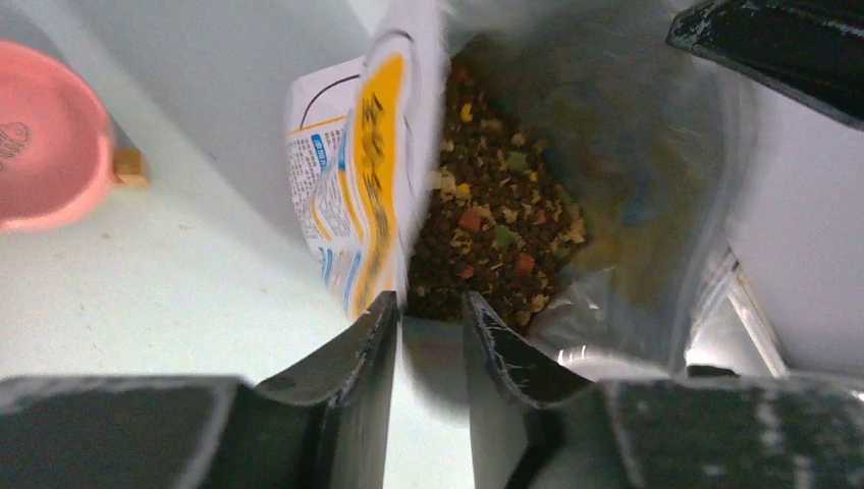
Input: Left/right offset of the pink bowl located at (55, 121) with respect to the end effector in cm? Answer in a sentence.
Output: Measured sideways from the fingers, the position of the pink bowl is 27.6 centimetres left.
Input: What's the remaining forward stroke to the pink bowl in cm? Answer in a sentence.
Output: Counting only the direction the gripper points, the pink bowl is ahead of the jaw tips by 19.3 centimetres.
